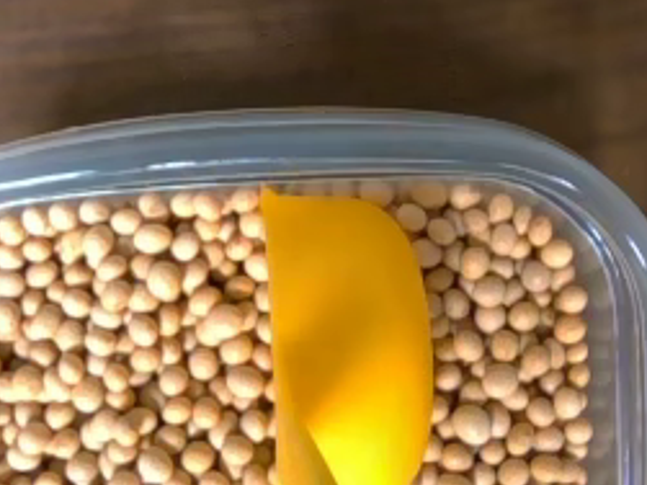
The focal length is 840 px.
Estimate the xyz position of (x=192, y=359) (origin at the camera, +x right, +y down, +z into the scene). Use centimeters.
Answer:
(-2.7, 2.4, 17.2)

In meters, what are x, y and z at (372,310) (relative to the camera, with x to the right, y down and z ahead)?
(0.009, 0.012, 0.149)

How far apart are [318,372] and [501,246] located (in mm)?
50

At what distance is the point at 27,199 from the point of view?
0.154 m

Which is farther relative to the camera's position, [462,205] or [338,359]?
[462,205]

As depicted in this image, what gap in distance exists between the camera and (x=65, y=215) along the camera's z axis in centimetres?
16.5

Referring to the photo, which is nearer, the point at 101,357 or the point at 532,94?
the point at 101,357

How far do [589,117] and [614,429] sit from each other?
8.8 centimetres

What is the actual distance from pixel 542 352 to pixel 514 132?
0.047 metres

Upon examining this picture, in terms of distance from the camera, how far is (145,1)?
0.705 feet

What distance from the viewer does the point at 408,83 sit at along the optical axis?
0.219 metres

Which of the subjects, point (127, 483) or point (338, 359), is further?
point (127, 483)

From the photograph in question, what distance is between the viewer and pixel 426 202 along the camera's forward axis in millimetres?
166

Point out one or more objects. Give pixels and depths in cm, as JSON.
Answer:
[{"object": "scoop", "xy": [346, 365], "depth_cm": 14.5}]

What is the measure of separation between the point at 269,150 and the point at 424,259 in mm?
40

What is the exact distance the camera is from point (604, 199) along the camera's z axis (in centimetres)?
15.4

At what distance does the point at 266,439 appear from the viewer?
6.78 inches

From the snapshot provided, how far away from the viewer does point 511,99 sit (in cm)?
22.0
